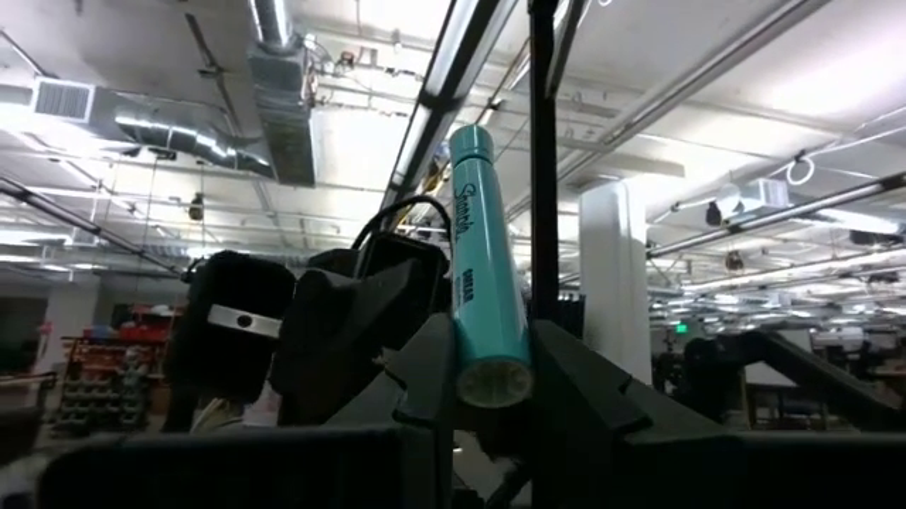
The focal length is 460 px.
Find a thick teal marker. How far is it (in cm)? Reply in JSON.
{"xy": [496, 381], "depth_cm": 9.6}
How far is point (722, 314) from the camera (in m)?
5.25
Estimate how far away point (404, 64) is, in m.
2.92
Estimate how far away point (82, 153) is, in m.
3.80
